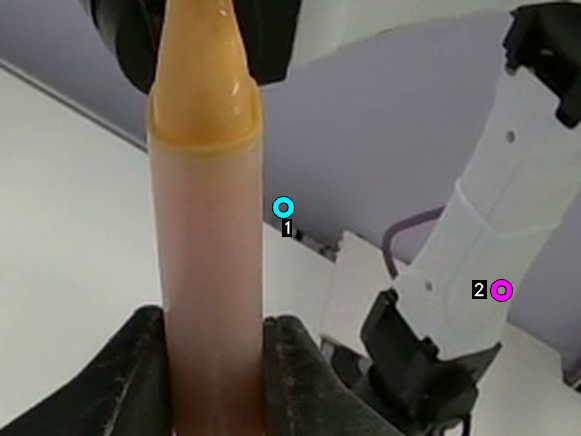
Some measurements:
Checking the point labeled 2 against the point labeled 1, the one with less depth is the point labeled 2.
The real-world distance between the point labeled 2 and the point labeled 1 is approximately 0.393 m.
